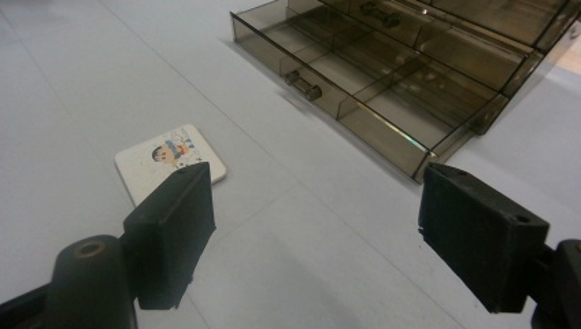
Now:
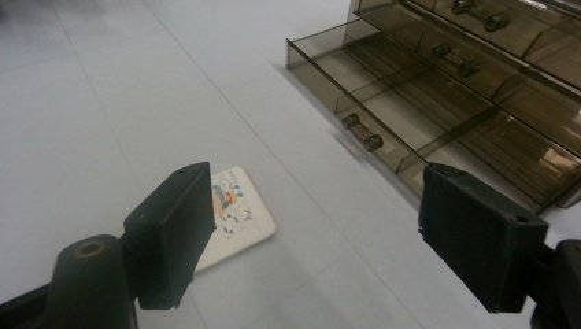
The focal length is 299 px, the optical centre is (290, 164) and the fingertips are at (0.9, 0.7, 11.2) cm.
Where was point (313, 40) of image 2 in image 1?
[256, 13]
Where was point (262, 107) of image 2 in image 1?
[212, 76]
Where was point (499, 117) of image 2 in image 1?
[428, 65]
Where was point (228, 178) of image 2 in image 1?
[179, 134]
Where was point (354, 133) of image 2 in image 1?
[296, 88]
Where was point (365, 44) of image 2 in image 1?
[308, 17]
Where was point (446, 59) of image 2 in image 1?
[373, 16]
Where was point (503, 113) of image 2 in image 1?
[431, 60]
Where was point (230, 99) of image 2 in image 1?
[181, 71]
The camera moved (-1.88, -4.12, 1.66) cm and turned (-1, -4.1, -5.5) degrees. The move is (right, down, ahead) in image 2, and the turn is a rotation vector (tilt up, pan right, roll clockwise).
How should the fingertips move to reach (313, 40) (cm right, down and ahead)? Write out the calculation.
Match in image 1: (256, 13)
Lens distortion: small
Without the rotation = (256, 13) rotated by (1, 4.1, 5.5) degrees = (292, 5)
Shift in y = 5 - 40 = -35 px
Pixels from centre = 5 - 164 = -159 px
Depth = (focal length * move down - pixels from centre * move ahead) / shift = (299 * (-4.12) - (-159) * 1.66) / (-35) = (-1231.88 - (-263.94)) / (-35) = -967.94 / (-35) = 27.7 cm
Right of the camera = (x - centre x) * depth / focal length = (313 - 290) * 27.7 / 299 = 2.1 cm
Down from the camera = (y - centre y) * depth / focal length = (40 - 164) * 27.7 / 299 = -11.5 cm
Offset = (right, down, depth) - fingertips = (2.1, -11.5, 27.7) - (0.9, 0.7, 11.2) = (1.2, -12.2, 16.5) cm
Would the fingertips close on that exact spot? no
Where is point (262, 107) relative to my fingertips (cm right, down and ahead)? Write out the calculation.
Match in image 1: (212, 76)
Lens distortion: small
Without the rotation = (212, 76) rotated by (1, 4.1, 5.5) degrees = (243, 66)
Shift in y = 66 - 107 = -41 px
Pixels from centre = 66 - 164 = -98 px
Depth = (focal length * move down - pixels from centre * move ahead) / shift = (299 * (-4.12) - (-98) * 1.66) / (-41) = (-1231.88 - (-162.68)) / (-41) = -1069.2 / (-41) = 26.1 cm
Right of the camera = (x - centre x) * depth / focal length = (262 - 290) * 26.1 / 299 = -2.4 cm
Down from the camera = (y - centre y) * depth / focal length = (107 - 164) * 26.1 / 299 = -5.0 cm
Offset = (right, down, depth) - fingertips = (-2.4, -5.0, 26.1) - (0.9, 0.7, 11.2) = (-3.3, -5.7, 14.9) cm
Would the fingertips close on that exact spot? no
